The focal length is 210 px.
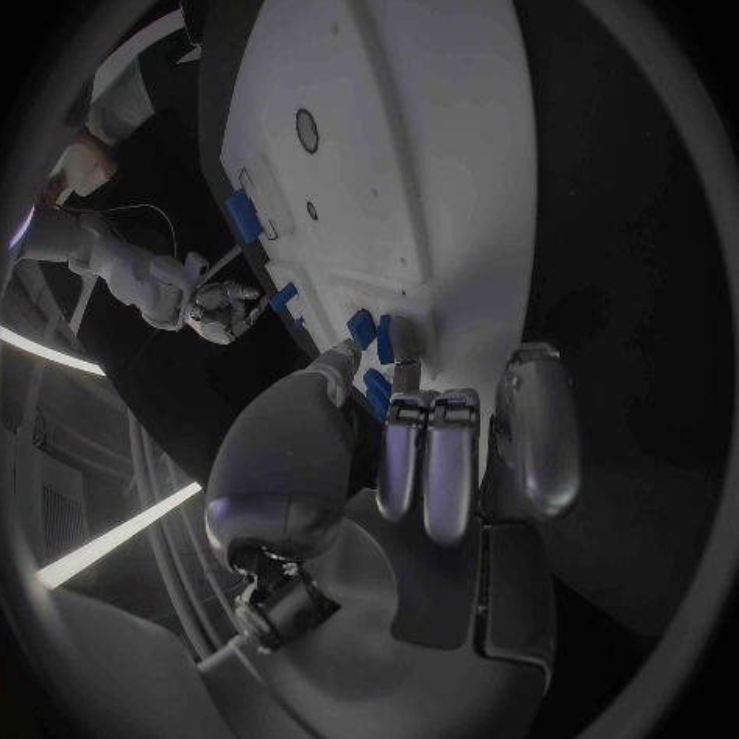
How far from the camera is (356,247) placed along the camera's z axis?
127mm

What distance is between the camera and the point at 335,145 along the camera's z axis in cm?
8.4

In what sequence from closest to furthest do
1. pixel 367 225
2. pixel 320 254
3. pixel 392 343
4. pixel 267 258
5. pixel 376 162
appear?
1. pixel 376 162
2. pixel 367 225
3. pixel 392 343
4. pixel 320 254
5. pixel 267 258

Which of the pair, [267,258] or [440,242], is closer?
[440,242]

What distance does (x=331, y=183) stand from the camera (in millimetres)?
105

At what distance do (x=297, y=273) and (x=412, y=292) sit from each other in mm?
165

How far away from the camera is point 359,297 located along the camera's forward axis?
0.534 feet

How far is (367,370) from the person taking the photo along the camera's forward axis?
0.935ft

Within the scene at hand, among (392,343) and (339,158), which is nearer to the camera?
(339,158)

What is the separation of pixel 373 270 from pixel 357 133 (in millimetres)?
67

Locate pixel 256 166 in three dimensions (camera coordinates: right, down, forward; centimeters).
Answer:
(-10.5, -15.1, 14.5)

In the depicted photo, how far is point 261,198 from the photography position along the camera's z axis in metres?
0.162

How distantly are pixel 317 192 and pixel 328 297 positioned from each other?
0.118m

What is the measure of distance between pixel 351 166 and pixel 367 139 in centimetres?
1.8

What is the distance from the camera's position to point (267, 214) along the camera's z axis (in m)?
0.172

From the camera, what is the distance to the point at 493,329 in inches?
3.86

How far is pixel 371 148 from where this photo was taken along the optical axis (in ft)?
0.241

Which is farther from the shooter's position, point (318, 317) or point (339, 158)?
point (318, 317)

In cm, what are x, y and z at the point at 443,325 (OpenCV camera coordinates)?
(4.6, -2.2, 12.5)

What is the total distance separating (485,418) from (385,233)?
4.88 inches

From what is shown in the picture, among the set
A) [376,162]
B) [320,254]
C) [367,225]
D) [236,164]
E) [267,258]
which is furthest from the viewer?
[267,258]

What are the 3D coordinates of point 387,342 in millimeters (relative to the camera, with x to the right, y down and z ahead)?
(12, -14, 138)

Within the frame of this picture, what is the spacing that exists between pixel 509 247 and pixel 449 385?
10.2cm
